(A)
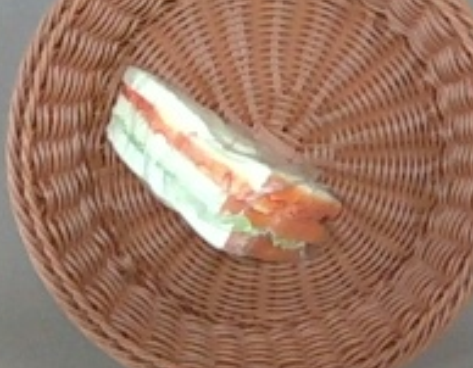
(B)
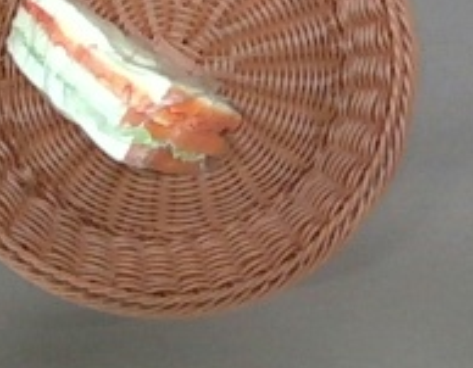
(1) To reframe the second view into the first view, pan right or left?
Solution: left
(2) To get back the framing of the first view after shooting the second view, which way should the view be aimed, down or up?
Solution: up
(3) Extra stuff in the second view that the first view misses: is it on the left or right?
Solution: right
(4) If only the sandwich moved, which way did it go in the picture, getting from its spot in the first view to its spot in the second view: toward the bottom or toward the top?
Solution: toward the top
